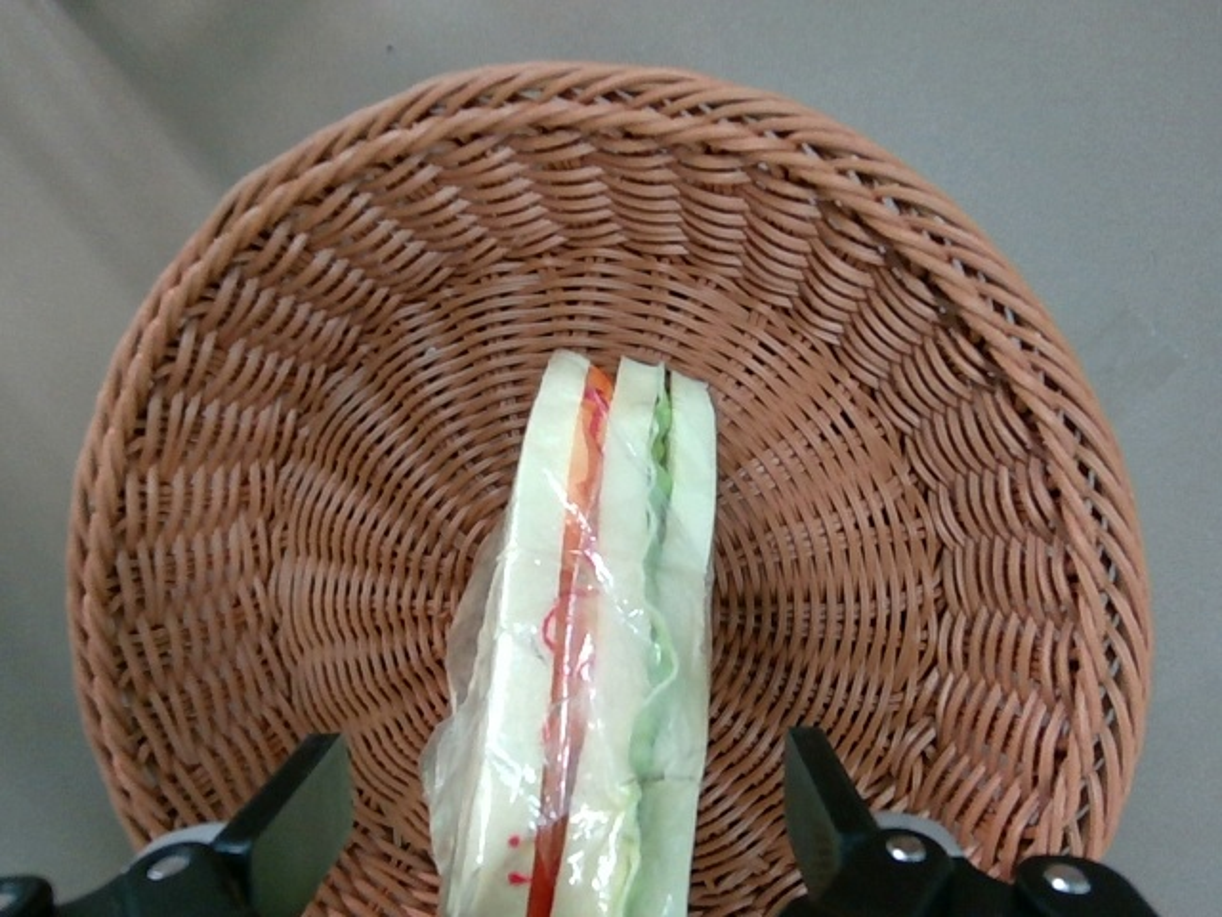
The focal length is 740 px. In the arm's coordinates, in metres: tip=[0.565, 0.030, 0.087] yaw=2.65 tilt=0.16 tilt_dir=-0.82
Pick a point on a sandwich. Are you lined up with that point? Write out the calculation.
Sandwich: pixel (608, 612)
Spot straight below the gripper: (561, 706)
Error right in the picture ~ 0.010 m
Error up in the picture ~ 0.020 m
Picture right, in the arm's axes = (cos(yaw), sin(yaw)) = (cos(2.65), sin(2.65)) = (-0.882, 0.472)
Picture up, in the arm's axes = (-sin(yaw), cos(yaw)) = (-0.472, -0.882)
Move = error right * picture right + error up * picture up = 0.010 * (-0.882, 0.472) + 0.020 * (-0.472, -0.882) = (-0.018, -0.013) m
New position = tip + move = (0.565, 0.030) + (-0.018, -0.013) = (0.547, 0.017) m
Distance to move = sqrt((-0.018)**2 + (-0.013)**2) = 0.022 m
Lined up (within 0.02 m)? 0.022 >= 0.02, so no
